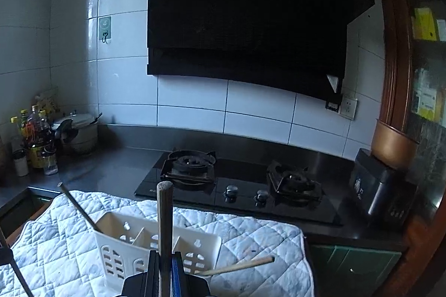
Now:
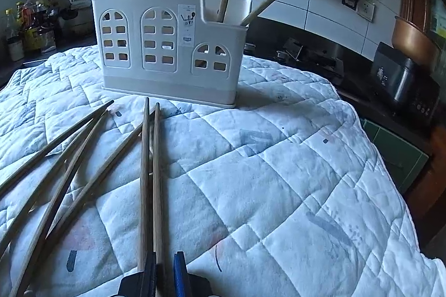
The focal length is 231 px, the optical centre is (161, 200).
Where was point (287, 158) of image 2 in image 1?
out of view
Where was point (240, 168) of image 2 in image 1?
out of view
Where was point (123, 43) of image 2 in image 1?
[121, 270]
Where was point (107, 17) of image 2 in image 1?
[107, 249]
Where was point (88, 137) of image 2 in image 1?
out of view
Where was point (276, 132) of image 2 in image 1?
out of view
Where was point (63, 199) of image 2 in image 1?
out of view
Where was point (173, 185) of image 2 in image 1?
out of view
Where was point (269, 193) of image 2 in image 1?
out of view
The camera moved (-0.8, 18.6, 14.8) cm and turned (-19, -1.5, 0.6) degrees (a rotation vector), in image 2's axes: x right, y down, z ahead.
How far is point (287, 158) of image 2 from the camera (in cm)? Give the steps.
Match in image 1: out of view, so can't triangulate
Depth by eye ≈ 19.8 cm
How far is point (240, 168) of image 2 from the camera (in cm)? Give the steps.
Match in image 1: out of view, so can't triangulate
Depth by eye ≈ 18.8 cm
